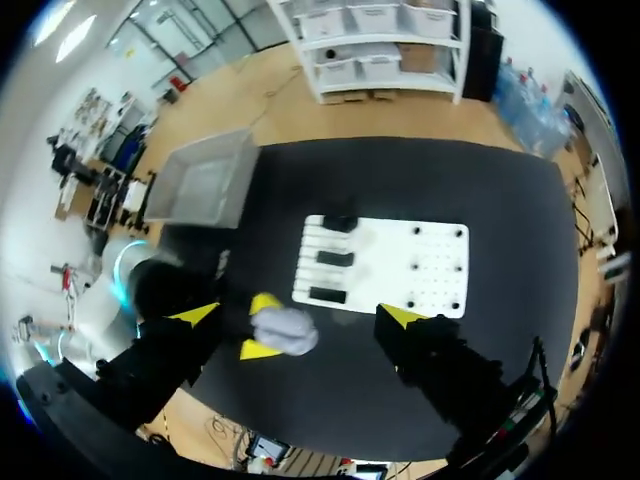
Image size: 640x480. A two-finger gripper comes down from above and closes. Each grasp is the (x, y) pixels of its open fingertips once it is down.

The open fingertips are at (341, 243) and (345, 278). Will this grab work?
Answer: Yes

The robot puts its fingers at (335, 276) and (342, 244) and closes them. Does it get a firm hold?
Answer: Yes

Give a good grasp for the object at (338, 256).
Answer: [[334, 272], [338, 248]]

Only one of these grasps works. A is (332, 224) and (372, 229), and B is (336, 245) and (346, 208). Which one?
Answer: B

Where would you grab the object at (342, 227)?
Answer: [[338, 238], [343, 214]]

